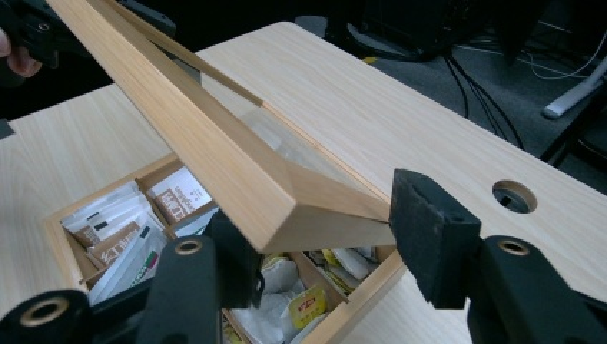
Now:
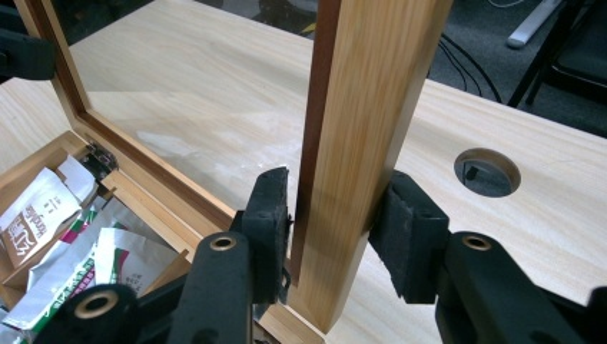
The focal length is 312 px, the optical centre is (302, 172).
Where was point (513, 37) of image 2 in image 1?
[549, 108]
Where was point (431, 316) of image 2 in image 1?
hidden
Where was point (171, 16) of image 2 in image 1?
[289, 38]
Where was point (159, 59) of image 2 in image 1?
[282, 70]
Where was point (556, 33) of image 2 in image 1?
[586, 113]
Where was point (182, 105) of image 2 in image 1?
[301, 107]
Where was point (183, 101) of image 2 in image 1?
[302, 104]
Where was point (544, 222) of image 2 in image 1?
[547, 234]
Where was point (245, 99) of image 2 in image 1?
[347, 113]
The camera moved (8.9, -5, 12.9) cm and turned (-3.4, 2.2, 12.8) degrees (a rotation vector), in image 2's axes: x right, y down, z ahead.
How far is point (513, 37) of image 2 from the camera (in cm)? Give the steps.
Match in image 1: (549, 108)
Lens distortion: small
With the camera's turn undone = (549, 108) rotated by (3.4, -2.2, -12.8) degrees = (513, 39)
Shift in y = 39 − 37 = 2 px, too small to triangulate
Depth by eye ≈ 129.8 cm
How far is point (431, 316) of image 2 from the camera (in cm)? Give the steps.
Match in image 1: hidden, so can't triangulate
Depth by eye ≈ 19.6 cm
